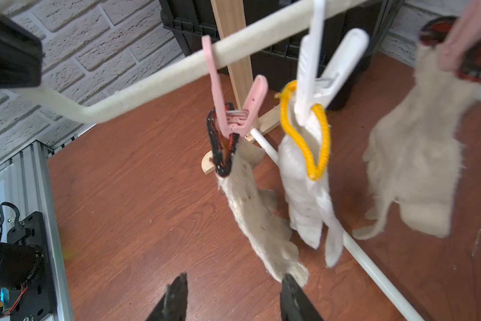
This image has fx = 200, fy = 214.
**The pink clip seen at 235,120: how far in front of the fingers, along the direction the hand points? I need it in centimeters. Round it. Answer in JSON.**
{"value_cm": 9}

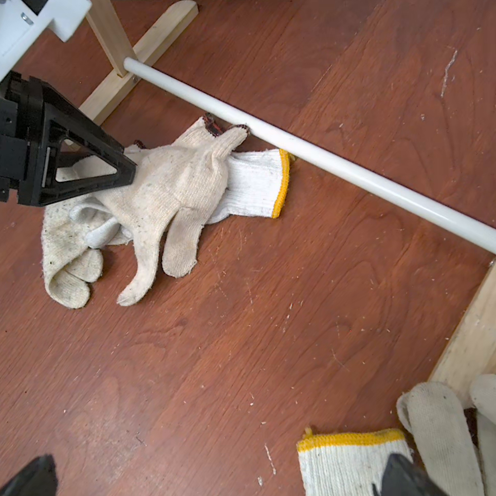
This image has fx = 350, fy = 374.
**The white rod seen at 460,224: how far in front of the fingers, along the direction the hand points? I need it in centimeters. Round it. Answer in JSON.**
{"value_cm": 18}

